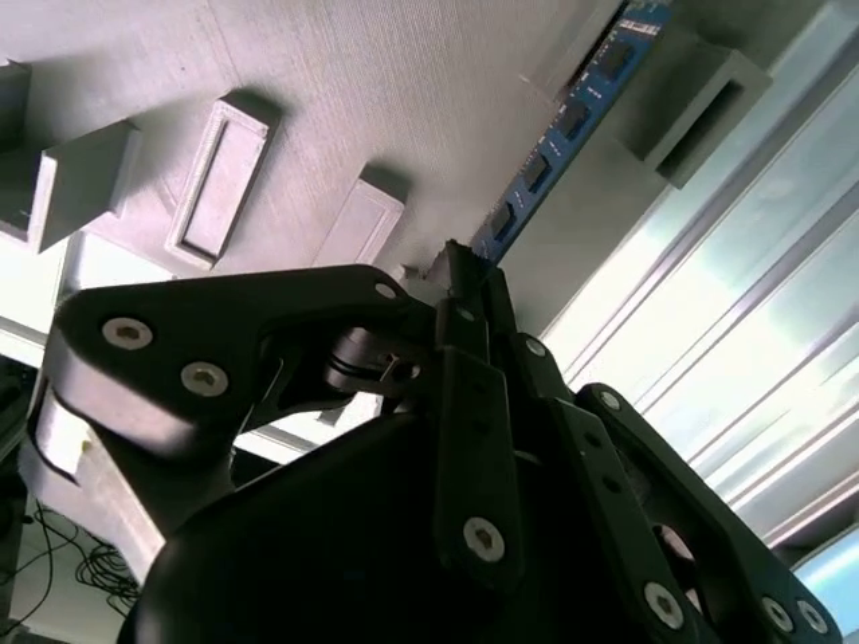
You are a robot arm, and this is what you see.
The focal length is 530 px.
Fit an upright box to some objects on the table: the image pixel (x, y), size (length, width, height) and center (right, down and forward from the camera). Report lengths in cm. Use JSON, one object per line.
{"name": "gray slotted block", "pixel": [79, 180], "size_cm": [3.1, 0.9, 3.8], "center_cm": [-10.4, -4.2, 16.0]}

